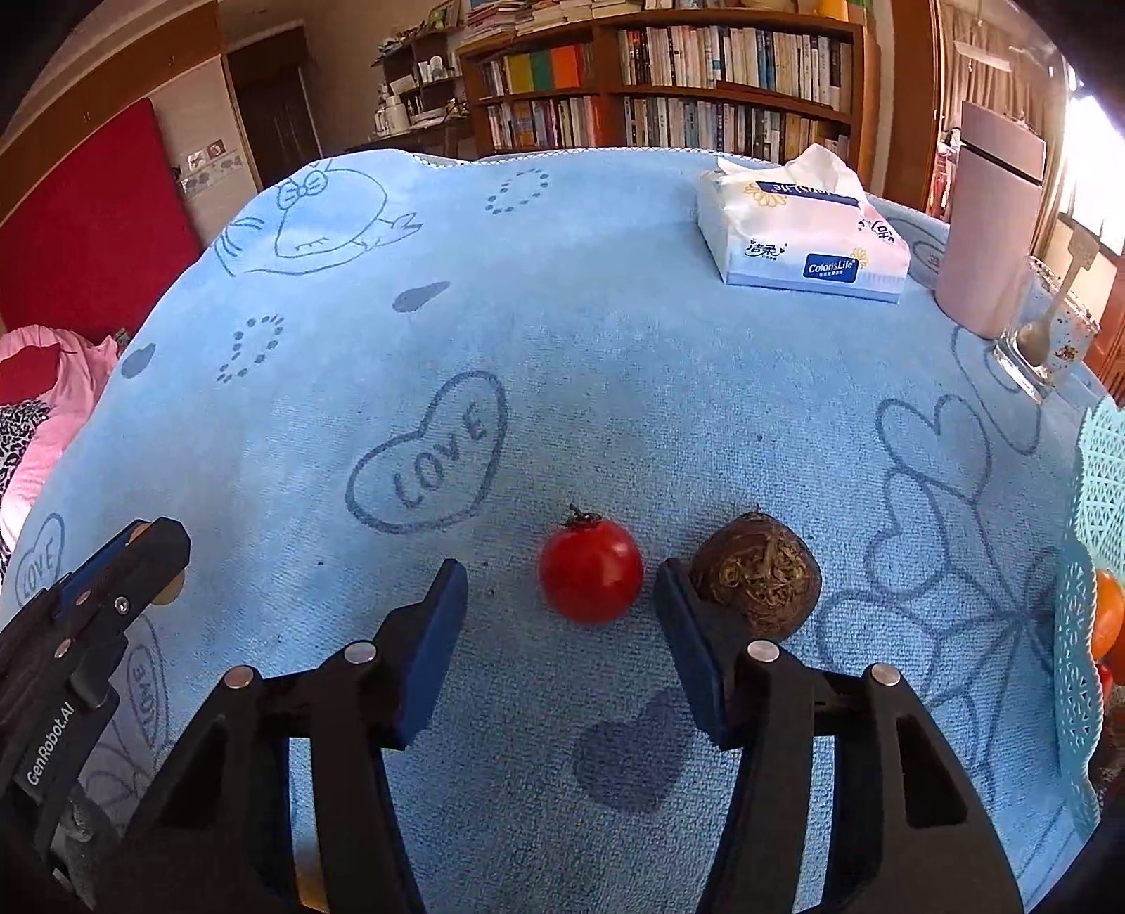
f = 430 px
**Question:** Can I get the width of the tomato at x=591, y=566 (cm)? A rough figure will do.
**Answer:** Probably around 3 cm.

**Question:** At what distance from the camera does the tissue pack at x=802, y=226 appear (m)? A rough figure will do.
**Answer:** Somewhere near 0.18 m.

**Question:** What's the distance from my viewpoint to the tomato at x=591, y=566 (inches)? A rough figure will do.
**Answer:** Its depth is about 4 in.

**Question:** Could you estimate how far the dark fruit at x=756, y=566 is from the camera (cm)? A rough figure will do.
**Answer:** I'd say 10 cm.

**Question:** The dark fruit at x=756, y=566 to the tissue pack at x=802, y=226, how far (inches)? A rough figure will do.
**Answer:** Estimated: 8 in.

